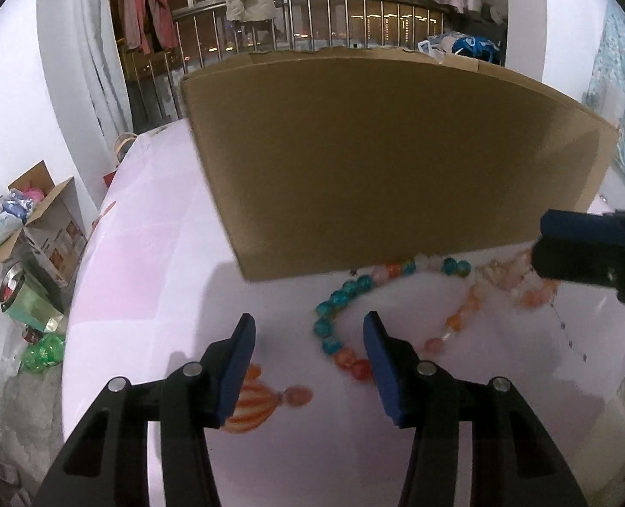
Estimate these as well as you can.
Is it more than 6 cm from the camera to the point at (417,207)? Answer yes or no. Yes.
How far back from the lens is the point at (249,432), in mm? Around 96 mm.
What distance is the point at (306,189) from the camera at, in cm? Around 11.3 cm.
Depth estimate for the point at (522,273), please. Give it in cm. Around 14.3 cm.
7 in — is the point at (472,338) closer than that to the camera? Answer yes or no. Yes.
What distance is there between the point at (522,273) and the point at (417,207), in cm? Around 10.3 cm.
